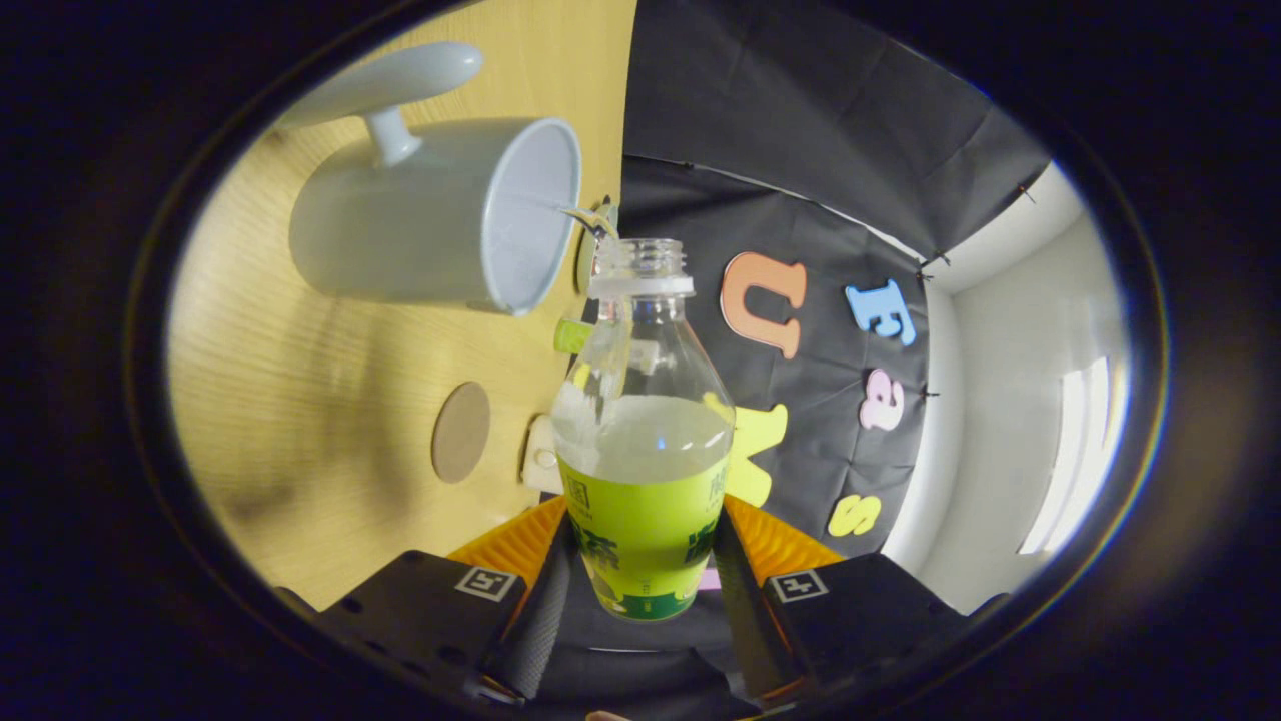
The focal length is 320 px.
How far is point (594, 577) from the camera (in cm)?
11.4
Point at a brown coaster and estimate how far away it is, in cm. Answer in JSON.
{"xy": [460, 434], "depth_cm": 29.2}
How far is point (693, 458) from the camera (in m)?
0.087
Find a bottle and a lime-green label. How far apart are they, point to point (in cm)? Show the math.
Bottle: at (643, 414), depth ≈ 8.7 cm
Lime-green label: at (643, 522), depth ≈ 8.9 cm
Gap in the image plane ≈ 4.0 cm
Depth gap = 8.9 - 8.7 = 0.2 cm
Total distance = sqrt(gap in the image plane^2 + depth gap^2) = sqrt(4.0^2 + 0.2^2) = 4.0 cm
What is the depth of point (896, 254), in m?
0.997
